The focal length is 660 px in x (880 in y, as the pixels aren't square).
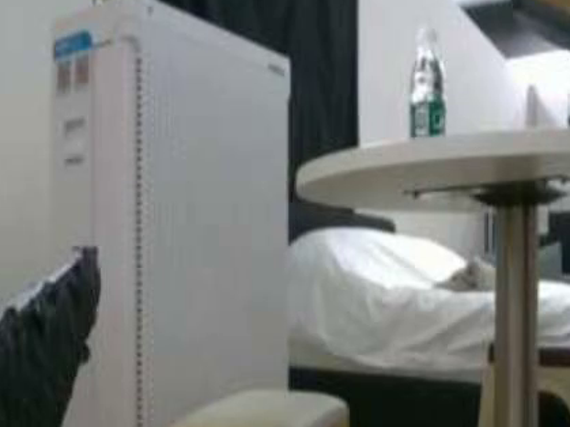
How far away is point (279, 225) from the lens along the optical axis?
67.05 inches

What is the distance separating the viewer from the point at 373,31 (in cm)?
365.4

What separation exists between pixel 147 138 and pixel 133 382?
1.225ft

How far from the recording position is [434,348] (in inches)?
78.78

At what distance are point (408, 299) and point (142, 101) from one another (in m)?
1.026

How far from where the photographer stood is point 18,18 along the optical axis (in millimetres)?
1857

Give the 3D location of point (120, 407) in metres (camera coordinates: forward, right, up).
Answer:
(1.342, -0.330, -0.296)

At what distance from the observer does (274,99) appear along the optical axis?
1.721 metres

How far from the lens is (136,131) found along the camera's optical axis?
1.363 meters

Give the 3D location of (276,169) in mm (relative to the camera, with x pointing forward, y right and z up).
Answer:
(1709, -16, 82)

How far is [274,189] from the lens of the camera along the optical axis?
1.697 meters

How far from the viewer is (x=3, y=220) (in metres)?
1.779

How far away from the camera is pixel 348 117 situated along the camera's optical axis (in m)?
3.360

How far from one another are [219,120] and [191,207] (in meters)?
0.183

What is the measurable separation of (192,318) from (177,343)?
56mm

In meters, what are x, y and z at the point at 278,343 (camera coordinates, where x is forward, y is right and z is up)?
(1.694, -0.013, -0.252)
